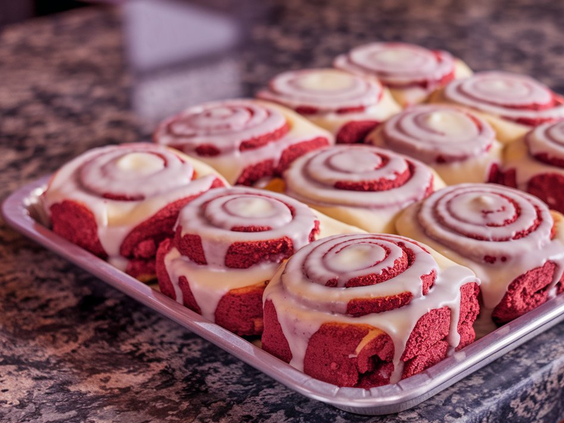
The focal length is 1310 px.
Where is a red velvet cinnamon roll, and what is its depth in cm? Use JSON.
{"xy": [367, 310], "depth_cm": 54.9}
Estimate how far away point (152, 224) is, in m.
0.644
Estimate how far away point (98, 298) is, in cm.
63.6
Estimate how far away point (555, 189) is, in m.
0.691
